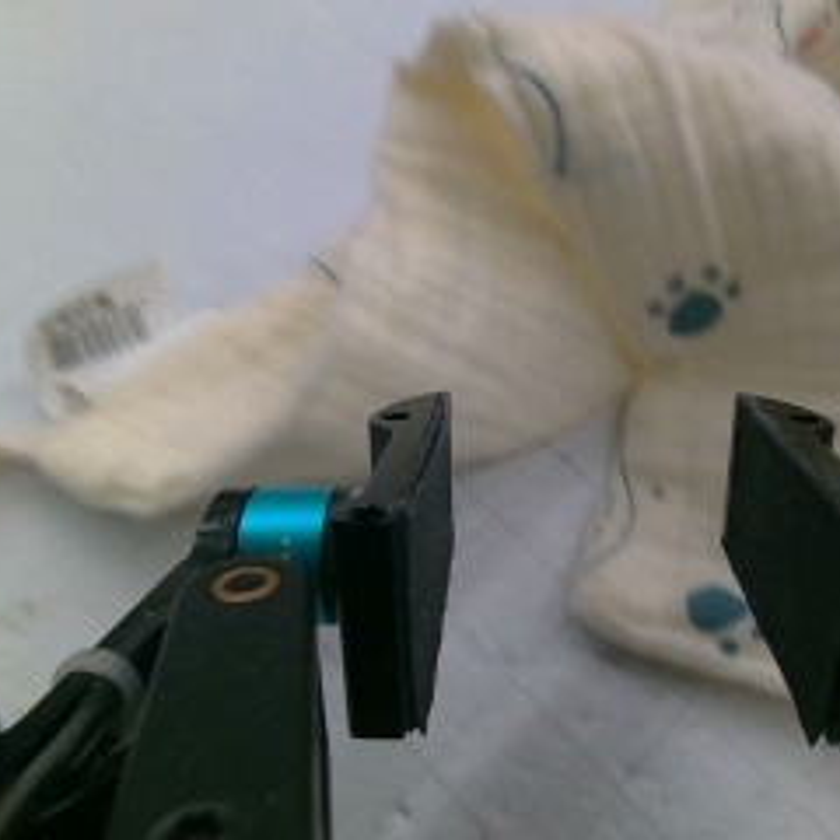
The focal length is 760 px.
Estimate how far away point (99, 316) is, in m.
0.153
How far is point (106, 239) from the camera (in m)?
0.167
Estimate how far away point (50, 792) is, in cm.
5.3
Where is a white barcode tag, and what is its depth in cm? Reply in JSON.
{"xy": [92, 337], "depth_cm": 15.0}
